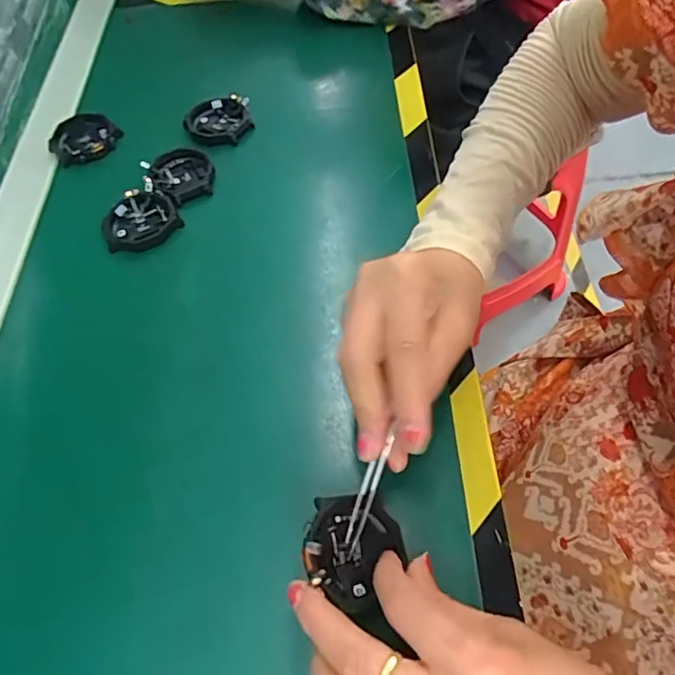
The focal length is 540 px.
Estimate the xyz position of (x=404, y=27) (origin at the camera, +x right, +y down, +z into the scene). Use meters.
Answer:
(0.063, -0.293, 0.512)

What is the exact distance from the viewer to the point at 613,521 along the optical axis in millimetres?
327

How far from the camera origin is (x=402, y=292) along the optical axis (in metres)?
0.242

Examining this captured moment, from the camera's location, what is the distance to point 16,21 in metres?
0.498

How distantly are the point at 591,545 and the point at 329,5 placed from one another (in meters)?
0.499

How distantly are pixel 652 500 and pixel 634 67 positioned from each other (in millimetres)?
244

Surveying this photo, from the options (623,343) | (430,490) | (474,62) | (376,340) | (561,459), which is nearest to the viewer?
(376,340)

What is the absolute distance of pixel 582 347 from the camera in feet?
1.457

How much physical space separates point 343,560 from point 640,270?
230 mm

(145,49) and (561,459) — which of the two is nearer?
(561,459)

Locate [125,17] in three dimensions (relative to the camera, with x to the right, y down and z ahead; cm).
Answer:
(-21.3, -32.1, 54.1)

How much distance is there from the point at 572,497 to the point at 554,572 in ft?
0.167

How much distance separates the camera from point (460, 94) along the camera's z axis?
68.7 cm

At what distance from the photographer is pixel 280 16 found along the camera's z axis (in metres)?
0.531

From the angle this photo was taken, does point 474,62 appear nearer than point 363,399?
No

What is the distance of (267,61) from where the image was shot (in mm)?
532

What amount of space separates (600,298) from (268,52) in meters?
1.014

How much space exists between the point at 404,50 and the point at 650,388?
40.0 centimetres

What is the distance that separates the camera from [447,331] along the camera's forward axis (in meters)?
0.254

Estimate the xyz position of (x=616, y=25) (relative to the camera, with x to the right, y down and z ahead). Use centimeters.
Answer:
(14.7, -16.4, 28.8)

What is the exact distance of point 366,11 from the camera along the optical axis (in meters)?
0.496

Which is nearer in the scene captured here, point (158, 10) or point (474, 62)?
point (158, 10)

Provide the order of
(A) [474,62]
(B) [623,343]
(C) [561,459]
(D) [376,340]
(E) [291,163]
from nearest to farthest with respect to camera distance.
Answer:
(D) [376,340], (C) [561,459], (B) [623,343], (E) [291,163], (A) [474,62]
